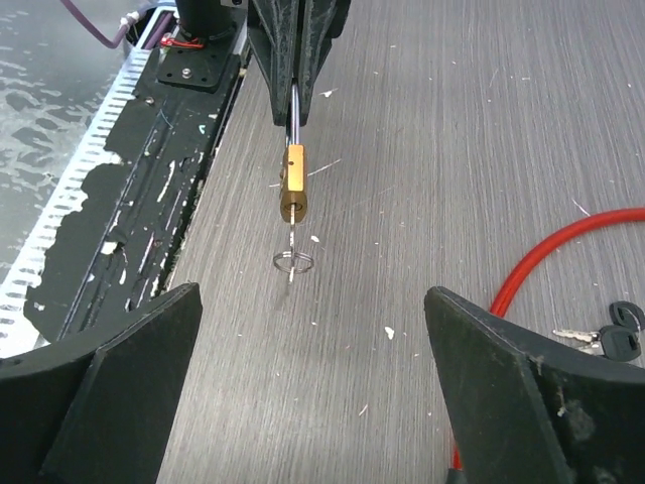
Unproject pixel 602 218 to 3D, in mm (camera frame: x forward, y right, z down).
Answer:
(378, 275, -27)

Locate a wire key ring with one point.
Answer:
(293, 262)

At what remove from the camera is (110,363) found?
0.09 meters

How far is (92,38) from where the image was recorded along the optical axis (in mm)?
477

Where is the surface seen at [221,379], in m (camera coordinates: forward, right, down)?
(0.305, -0.074, 0.103)

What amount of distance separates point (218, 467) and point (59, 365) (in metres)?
0.25

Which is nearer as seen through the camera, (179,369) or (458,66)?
(179,369)

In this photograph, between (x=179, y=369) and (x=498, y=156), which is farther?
(x=498, y=156)

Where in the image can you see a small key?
[293, 235]

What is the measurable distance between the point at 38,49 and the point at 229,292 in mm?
393

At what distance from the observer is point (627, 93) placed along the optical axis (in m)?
0.47

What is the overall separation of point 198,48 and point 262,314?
33.4 cm

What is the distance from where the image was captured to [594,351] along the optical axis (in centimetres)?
32.4

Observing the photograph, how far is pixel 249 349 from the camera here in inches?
12.48

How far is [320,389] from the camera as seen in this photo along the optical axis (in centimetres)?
30.5

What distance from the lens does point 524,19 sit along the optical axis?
53.4 cm

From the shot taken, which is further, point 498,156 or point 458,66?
point 458,66

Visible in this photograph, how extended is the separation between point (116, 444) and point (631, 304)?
0.41 meters

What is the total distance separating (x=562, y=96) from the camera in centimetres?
46.7
